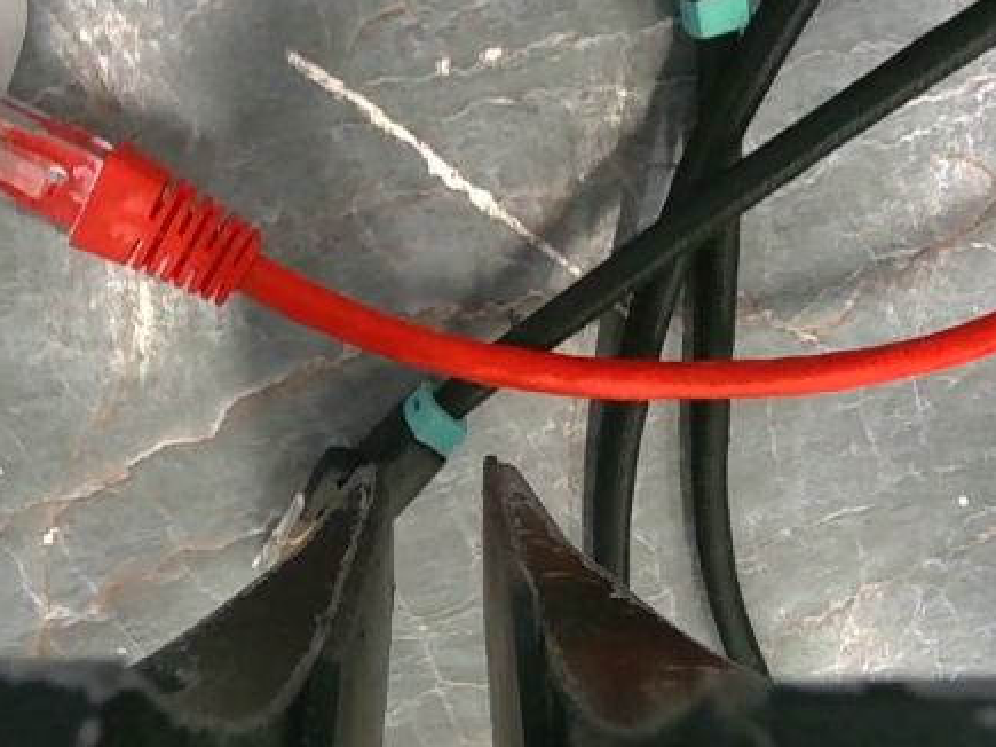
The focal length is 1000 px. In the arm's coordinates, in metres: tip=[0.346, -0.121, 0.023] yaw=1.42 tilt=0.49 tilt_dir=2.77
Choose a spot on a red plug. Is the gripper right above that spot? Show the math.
Red plug: pixel (133, 214)
Going straight down, the gripper lands at: (432, 464)
Offset right in the image: about -0.037 m
Offset up in the image: about 0.046 m
Image right, in the arm's axes = (cos(yaw), sin(yaw)) = (cos(1.42), sin(1.42)) = (0.150, 0.989)
Image up, in the arm's axes = (-sin(yaw), cos(yaw)) = (-0.989, 0.150)
Move = offset right * image right + offset up * image up = -0.037 * (0.150, 0.989) + 0.046 * (-0.989, 0.150) = (-0.051, -0.030) m
Target = tip + move = (0.346, -0.121) + (-0.051, -0.030) = (0.295, -0.151) m
Distance to move = sqrt((-0.051)^2 + (-0.030)^2) = 0.059 m
Lined up (within 0.02 m)? 0.059 >= 0.02, so no
